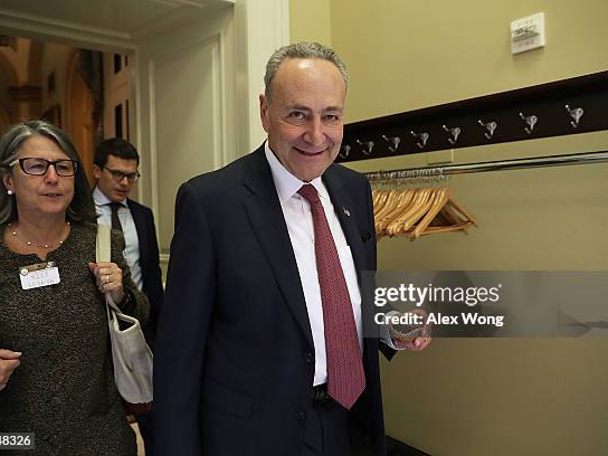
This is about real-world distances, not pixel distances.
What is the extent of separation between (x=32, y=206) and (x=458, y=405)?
1790 millimetres

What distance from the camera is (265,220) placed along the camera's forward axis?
1175mm

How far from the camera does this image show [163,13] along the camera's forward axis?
2.85 m

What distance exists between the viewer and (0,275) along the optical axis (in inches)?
50.1

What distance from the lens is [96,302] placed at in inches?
54.3

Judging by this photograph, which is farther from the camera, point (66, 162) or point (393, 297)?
point (66, 162)

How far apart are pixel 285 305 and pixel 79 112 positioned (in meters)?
6.39

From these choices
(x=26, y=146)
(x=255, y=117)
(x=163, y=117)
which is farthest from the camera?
(x=163, y=117)

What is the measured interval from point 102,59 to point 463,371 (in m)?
4.15

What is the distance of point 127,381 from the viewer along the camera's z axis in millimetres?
1391

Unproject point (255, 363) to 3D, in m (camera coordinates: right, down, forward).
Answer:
(-0.10, 0.28, 1.15)

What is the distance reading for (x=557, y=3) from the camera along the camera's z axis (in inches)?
73.9

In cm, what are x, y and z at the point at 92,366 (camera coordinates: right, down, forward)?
(-52, 34, 135)

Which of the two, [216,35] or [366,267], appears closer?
[366,267]

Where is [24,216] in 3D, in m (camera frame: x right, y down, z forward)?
(-0.69, -0.03, 1.36)

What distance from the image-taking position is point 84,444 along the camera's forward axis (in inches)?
52.1

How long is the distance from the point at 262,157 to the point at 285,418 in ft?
1.89

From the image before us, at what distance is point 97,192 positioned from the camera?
2.56 m

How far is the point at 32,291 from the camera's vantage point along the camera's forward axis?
4.24 ft

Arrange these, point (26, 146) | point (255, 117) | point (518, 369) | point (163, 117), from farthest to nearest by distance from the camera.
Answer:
point (163, 117)
point (255, 117)
point (518, 369)
point (26, 146)

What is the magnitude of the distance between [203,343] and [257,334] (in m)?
0.13

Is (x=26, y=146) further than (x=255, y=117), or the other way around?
(x=255, y=117)

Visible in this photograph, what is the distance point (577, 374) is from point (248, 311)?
4.39ft
